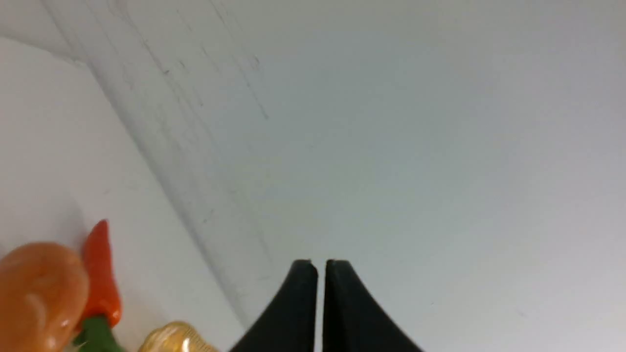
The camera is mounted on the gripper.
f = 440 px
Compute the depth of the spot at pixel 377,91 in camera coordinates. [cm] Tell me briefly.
The spot at pixel 377,91 sits 57.3 cm from the camera.

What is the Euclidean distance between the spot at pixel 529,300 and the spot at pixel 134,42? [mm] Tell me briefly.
Going straight from the spot at pixel 529,300 to the spot at pixel 134,42 covers 668 mm.

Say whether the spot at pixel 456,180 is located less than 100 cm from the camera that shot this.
Yes.

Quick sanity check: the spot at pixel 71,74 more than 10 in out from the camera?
Yes.

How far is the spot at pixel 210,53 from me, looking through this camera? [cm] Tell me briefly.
The camera is separated from the spot at pixel 210,53 by 58.3 cm.

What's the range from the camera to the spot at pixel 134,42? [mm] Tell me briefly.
Seen from the camera, the spot at pixel 134,42 lies at a depth of 599 mm.

